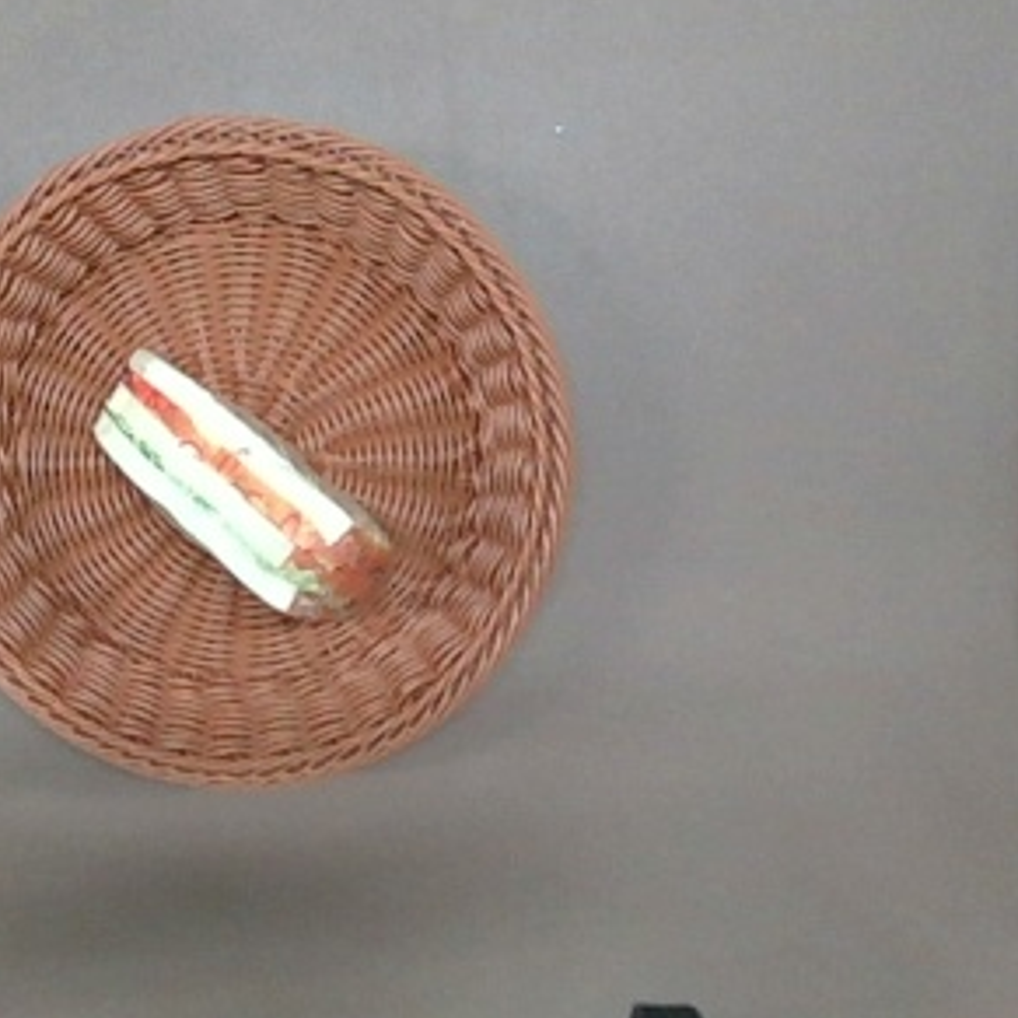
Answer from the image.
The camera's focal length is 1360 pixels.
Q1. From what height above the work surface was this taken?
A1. 25.6 inches.

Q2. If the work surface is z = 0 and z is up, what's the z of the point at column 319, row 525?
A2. 4.7 inches.

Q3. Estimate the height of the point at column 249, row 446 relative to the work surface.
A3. 3.6 inches.

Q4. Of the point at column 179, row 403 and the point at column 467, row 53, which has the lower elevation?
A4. The point at column 467, row 53.

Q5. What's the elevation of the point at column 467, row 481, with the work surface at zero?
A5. 0.7 inches.

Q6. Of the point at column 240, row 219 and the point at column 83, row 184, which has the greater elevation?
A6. The point at column 83, row 184.

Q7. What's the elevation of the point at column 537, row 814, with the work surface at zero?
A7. 0.0 inches.

